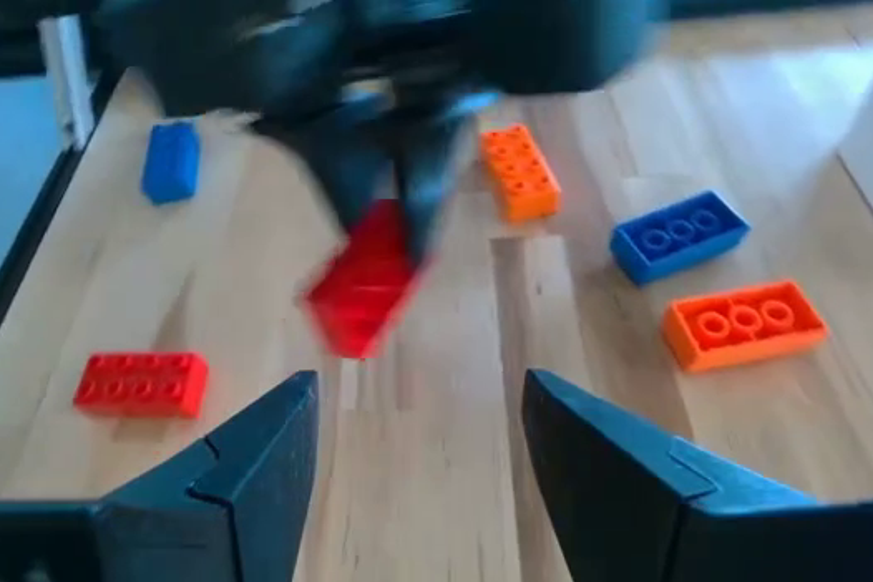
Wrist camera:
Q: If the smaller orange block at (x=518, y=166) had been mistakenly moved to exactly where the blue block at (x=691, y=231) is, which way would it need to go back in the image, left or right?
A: left
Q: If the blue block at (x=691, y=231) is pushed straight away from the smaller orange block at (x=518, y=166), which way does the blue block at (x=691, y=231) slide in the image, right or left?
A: right
